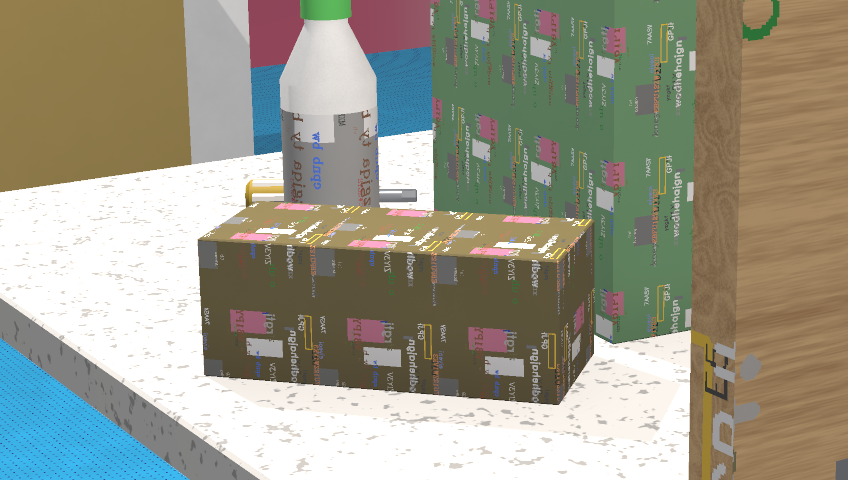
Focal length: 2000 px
(1) distance camera the surface at (x=209, y=340)
1) 1012mm 2) 2065mm 3) 4212mm 4) 8591mm
Solution: 1
(2) please estimate depth for the bottle near (x=329, y=113)
1) 1165mm 2) 2535mm
Solution: 1
(3) between the box near (x=399, y=300) and the surface at (x=328, y=3) which is further from camera
1) the box near (x=399, y=300) 2) the surface at (x=328, y=3)
Solution: 2
